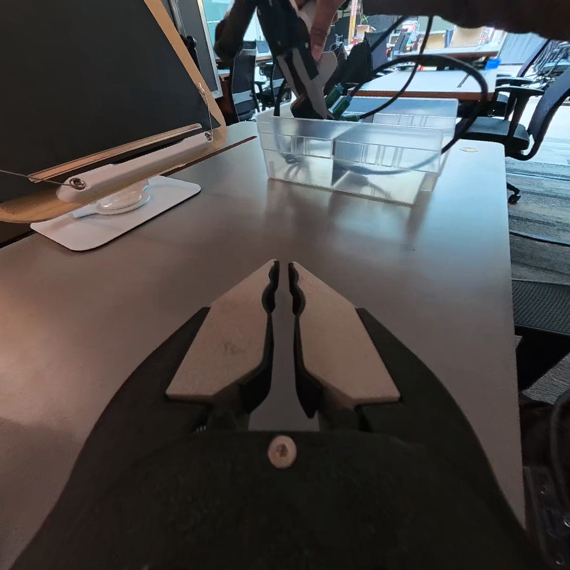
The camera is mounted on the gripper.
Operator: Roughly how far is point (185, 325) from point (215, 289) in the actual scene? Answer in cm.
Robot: They're about 17.3 cm apart.
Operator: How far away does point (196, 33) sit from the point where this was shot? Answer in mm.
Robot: 761 mm or so.
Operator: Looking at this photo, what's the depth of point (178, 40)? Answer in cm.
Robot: Its depth is about 35.2 cm.
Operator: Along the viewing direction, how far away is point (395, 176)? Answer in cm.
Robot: About 33.5 cm from the camera.
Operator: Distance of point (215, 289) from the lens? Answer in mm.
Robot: 256 mm.
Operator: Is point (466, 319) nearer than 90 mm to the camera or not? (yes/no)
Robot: No.
